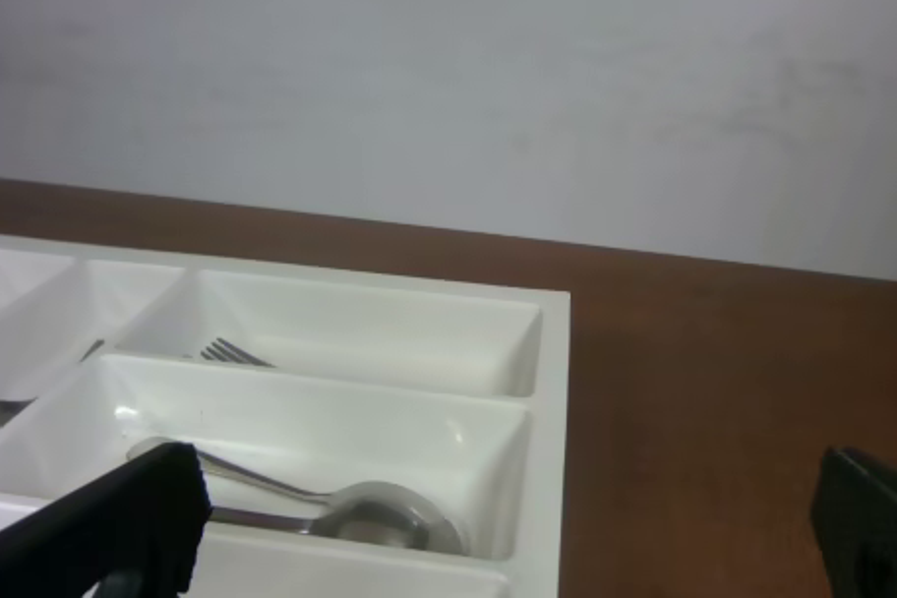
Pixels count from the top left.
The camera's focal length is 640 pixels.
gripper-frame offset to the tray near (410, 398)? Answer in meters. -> left: 0.049 meters, down: 0.143 meters, forward: 0.199 meters
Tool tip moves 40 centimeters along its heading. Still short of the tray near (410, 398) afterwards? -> nope
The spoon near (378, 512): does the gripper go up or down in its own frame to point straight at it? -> down
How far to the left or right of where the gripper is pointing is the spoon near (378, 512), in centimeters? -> left: 6.1 centimeters
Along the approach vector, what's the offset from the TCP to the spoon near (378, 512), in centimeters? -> 15.5 centimeters
